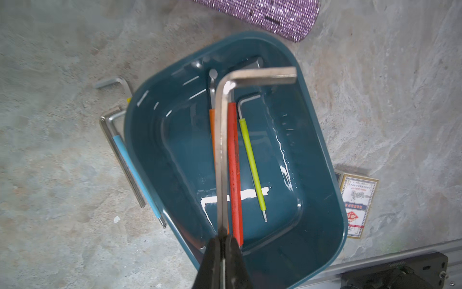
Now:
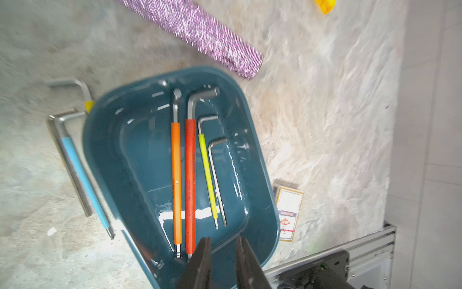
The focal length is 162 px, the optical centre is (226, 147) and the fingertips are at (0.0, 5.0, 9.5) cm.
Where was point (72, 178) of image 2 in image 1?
[126, 173]
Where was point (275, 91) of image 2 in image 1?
[336, 51]
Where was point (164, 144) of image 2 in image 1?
[204, 132]
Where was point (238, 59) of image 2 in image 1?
[284, 16]
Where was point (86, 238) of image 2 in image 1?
[143, 226]
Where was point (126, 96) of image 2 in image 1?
[160, 86]
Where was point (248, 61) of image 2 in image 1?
[298, 16]
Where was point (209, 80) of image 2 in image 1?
[249, 50]
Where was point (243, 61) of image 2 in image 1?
[292, 17]
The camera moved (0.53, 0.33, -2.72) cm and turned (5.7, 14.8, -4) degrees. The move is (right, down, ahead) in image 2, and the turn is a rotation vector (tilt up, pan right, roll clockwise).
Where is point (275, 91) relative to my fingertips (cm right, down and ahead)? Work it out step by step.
In image 1: (336, 51)
Lens distortion: small
Without the rotation = (336, 51) rotated by (-5.7, -14.8, 4) degrees = (284, 87)
Disparity in x = 284 - 275 = 9 px, too small to triangulate
Estimated depth ≈ 27.6 cm
Right of the camera ≈ 8.3 cm
Down from the camera ≈ -9.0 cm
Offset = (right, down, depth) - fingertips = (8.3, -9.0, 27.6) - (0.0, 5.0, 9.5) = (8.3, -14.0, 18.1) cm
If I closed now, would that point be between the fingertips? no
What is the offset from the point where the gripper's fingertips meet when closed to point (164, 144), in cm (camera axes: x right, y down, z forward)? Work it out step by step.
In image 1: (204, 132)
Lens distortion: small
Without the rotation = (204, 132) rotated by (-5.7, -14.8, 4) degrees = (160, 145)
Disparity in x = 160 - 164 = -4 px, too small to triangulate
Estimated depth ≈ 21.6 cm
Right of the camera = (x - centre x) * depth / focal length = (164 - 226) * 21.6 / 162 = -8.3 cm
Down from the camera = (y - centre y) * depth / focal length = (144 - 147) * 21.6 / 162 = -0.4 cm
Offset = (right, down, depth) - fingertips = (-8.3, -0.4, 21.6) - (0.0, 5.0, 9.5) = (-8.3, -5.4, 12.1) cm
If I closed now, would that point be between the fingertips? no
